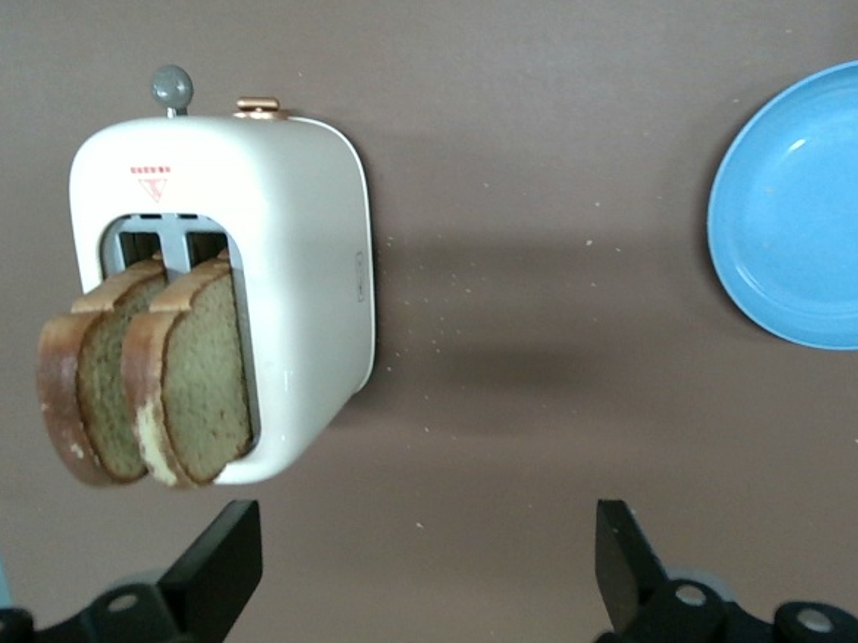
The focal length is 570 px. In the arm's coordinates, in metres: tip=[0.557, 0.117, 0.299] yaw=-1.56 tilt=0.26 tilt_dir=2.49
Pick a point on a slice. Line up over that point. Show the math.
Slice: at (81, 392)
Where the gripper would land: (513, 265)
Offset right in the picture ~ -0.181 m
Offset up in the picture ~ -0.008 m
Picture right, in the arm's axes = (cos(yaw), sin(yaw)) = (cos(-1.56), sin(-1.56)) = (0.011, -1.000)
Picture up, in the arm's axes = (-sin(yaw), cos(yaw)) = (1.000, 0.011)
Move = offset right * picture right + offset up * picture up = -0.181 * (0.011, -1.000) + (-0.008) * (1.000, 0.011) = (-0.010, 0.181) m
Target = tip + move = (0.557, 0.117) + (-0.010, 0.181) = (0.547, 0.298) m
Length of the move = sqrt((-0.010)**2 + 0.181**2) = 0.181 m
Already lined up (within 0.02 m)? 0.181 >= 0.02, so no
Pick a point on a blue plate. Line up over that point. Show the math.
Blue plate: at (822, 188)
Where the gripper would land: (513, 265)
Offset right in the picture ~ 0.218 m
Offset up in the picture ~ 0.061 m
Picture right, in the arm's axes = (cos(yaw), sin(yaw)) = (cos(-1.56), sin(-1.56)) = (0.011, -1.000)
Picture up, in the arm's axes = (-sin(yaw), cos(yaw)) = (1.000, 0.011)
Move = offset right * picture right + offset up * picture up = 0.218 * (0.011, -1.000) + 0.061 * (1.000, 0.011) = (0.063, -0.217) m
Target = tip + move = (0.557, 0.117) + (0.063, -0.217) = (0.620, -0.100) m
Length of the move = sqrt(0.063**2 + (-0.217)**2) = 0.226 m
Already lined up (within 0.02 m)? 0.226 >= 0.02, so no
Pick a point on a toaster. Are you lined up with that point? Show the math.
Toaster: at (263, 184)
Where the gripper would land: (513, 265)
Offset right in the picture ~ -0.120 m
Offset up in the picture ~ 0.079 m
Picture right, in the arm's axes = (cos(yaw), sin(yaw)) = (cos(-1.56), sin(-1.56)) = (0.011, -1.000)
Picture up, in the arm's axes = (-sin(yaw), cos(yaw)) = (1.000, 0.011)
Move = offset right * picture right + offset up * picture up = -0.120 * (0.011, -1.000) + 0.079 * (1.000, 0.011) = (0.078, 0.121) m
Target = tip + move = (0.557, 0.117) + (0.078, 0.121) = (0.635, 0.238) m
Length of the move = sqrt(0.078**2 + 0.121**2) = 0.144 m
Lined up (within 0.02 m)? 0.144 >= 0.02, so no
